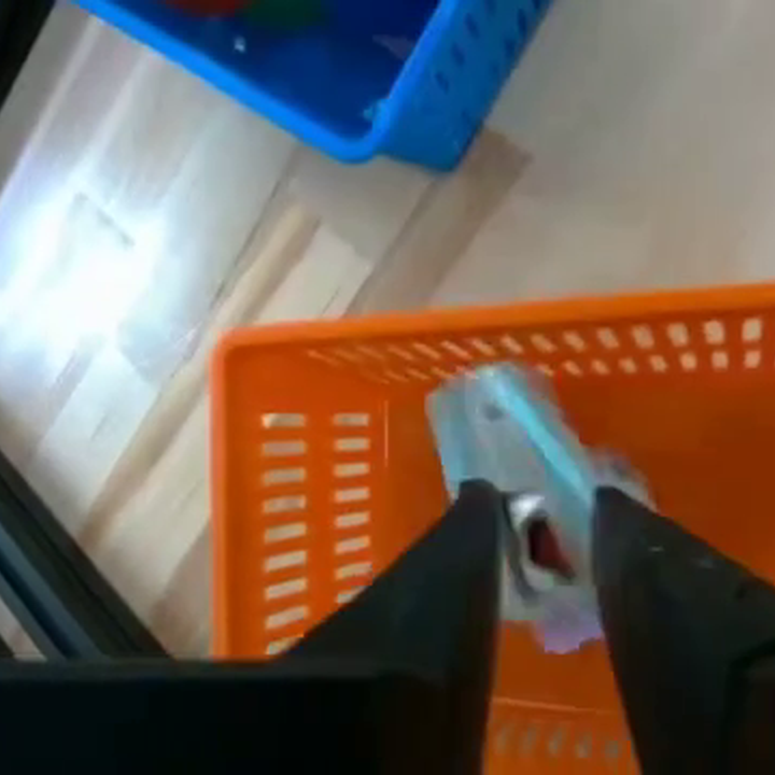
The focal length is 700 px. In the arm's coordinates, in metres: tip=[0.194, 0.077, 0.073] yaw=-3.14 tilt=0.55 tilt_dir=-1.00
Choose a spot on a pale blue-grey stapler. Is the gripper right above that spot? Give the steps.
Pale blue-grey stapler: at (509, 431)
Spot straight below the gripper: (563, 511)
Error right in the image ≈ -0.012 m
Error up in the image ≈ 0.014 m
Image right, in the arm's axes = (cos(yaw), sin(yaw)) = (cos(-3.14), sin(-3.14)) = (-1.000, -0.002)
Image up, in the arm's axes = (-sin(yaw), cos(yaw)) = (0.002, -1.000)
Move = error right * image right + error up * image up = -0.012 * (-1.000, -0.002) + 0.014 * (0.002, -1.000) = (0.012, -0.014) m
Goal = tip + move = (0.194, 0.077) + (0.012, -0.014) = (0.206, 0.063) m
Distance to move = sqrt(0.012^2 + (-0.014)^2) = 0.018 m
Lined up (within 0.02 m)? 0.018 < 0.02, so yes
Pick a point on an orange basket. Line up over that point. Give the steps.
Orange basket: at (606, 343)
Spot straight below the gripper: (563, 511)
Error right in the image ≈ 0.005 m
Error up in the image ≈ 0.034 m
Image right, in the arm's axes = (cos(yaw), sin(yaw)) = (cos(-3.14), sin(-3.14)) = (-1.000, -0.002)
Image up, in the arm's axes = (-sin(yaw), cos(yaw)) = (0.002, -1.000)
Move = error right * image right + error up * image up = 0.005 * (-1.000, -0.002) + 0.034 * (0.002, -1.000) = (-0.005, -0.034) m
Goal = tip + move = (0.194, 0.077) + (-0.005, -0.034) = (0.189, 0.043) m
Distance to move = sqrt((-0.005)^2 + (-0.034)^2) = 0.034 m
Lined up before the move (within 0.02 m)? 0.034 >= 0.02, so no
